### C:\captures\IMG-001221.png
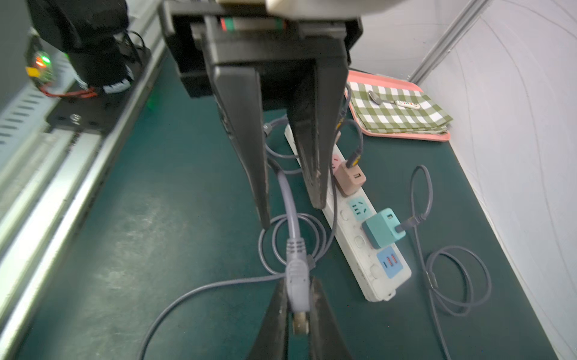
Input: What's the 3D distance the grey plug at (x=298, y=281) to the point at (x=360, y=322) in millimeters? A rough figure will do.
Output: 259 millimetres
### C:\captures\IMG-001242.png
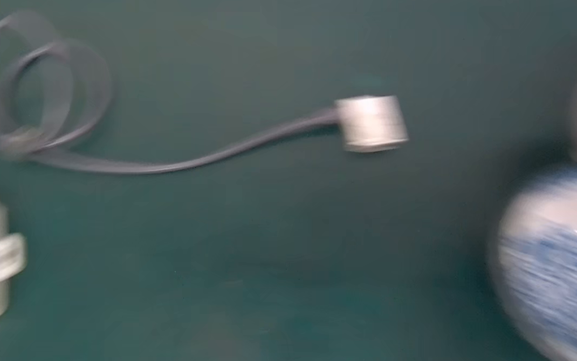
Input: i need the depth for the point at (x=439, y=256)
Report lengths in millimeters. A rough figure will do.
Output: 273 millimetres
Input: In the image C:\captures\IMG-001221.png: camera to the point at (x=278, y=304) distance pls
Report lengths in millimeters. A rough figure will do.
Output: 75 millimetres
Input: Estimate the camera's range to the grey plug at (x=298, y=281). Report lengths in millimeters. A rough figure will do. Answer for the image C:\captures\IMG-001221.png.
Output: 89 millimetres
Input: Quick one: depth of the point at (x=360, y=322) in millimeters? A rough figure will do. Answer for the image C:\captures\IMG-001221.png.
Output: 282 millimetres
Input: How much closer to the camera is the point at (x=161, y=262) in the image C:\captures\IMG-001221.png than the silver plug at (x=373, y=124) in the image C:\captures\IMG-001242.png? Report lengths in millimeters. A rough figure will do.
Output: 65 millimetres
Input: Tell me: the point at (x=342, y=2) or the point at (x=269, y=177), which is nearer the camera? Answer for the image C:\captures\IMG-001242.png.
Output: the point at (x=269, y=177)
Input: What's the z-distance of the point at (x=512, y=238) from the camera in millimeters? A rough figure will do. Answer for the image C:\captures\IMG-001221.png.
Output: 454 millimetres
